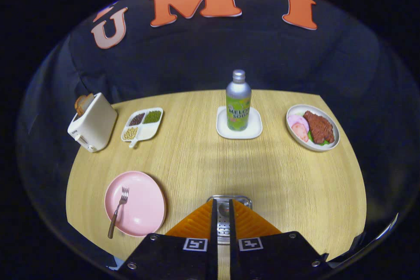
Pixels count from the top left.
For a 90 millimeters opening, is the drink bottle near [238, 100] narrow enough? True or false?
true
